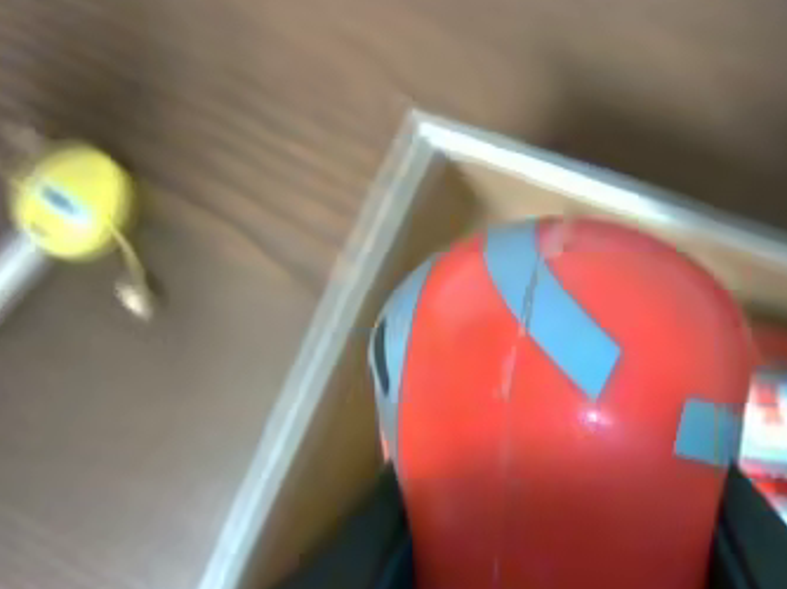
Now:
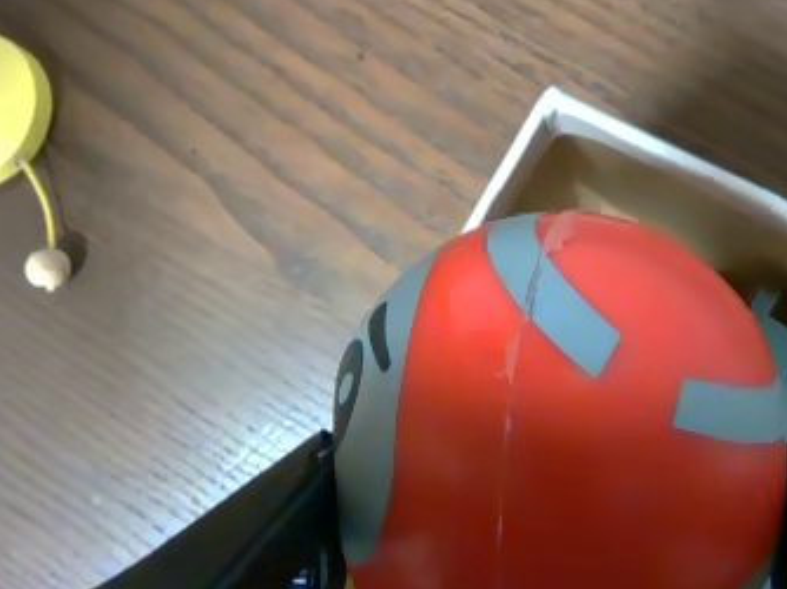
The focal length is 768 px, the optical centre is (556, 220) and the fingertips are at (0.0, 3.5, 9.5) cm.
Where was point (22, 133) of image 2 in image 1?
[111, 209]
